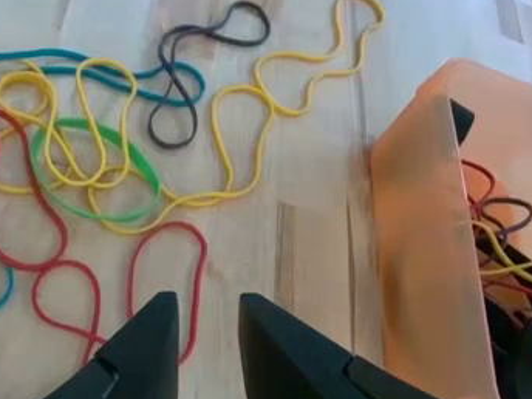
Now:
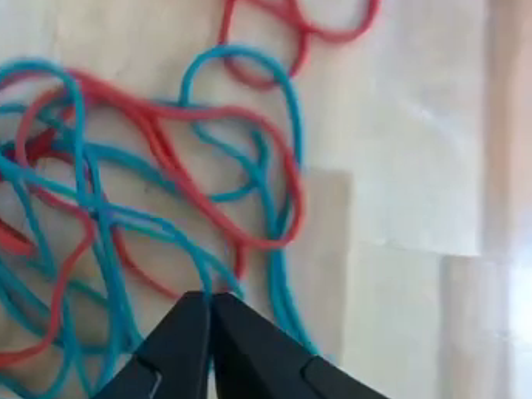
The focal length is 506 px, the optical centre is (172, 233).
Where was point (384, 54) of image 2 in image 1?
[198, 375]
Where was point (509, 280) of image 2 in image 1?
out of view
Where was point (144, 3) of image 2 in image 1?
[31, 344]
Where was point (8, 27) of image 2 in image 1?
out of view
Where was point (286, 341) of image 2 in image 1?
on the gripper
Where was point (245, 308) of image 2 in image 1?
on the gripper
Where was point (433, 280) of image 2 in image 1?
out of view
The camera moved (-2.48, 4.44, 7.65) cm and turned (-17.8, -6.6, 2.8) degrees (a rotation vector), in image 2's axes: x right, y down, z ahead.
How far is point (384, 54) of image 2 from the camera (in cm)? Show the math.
Same point in image 1: (198, 375)
Lens distortion: small
Corrected for the turn = (198, 375) rotated by (17.8, 6.6, -2.8) degrees = (258, 212)
Disparity in y = 212 - 54 = 158 px
Pixels from centre = 212 - 233 = -21 px
Depth = (focal length × move down - pixels from centre × move ahead) / disparity = (506 × 4.44 - (-21) × 7.65) / 158 = (2246.64 - (-160.65)) / 158 = 2407.29 / 158 = 15.2 cm
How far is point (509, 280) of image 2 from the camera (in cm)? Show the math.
Same point in image 1: out of view, so can't triangulate
Depth by eye ≈ 15.1 cm
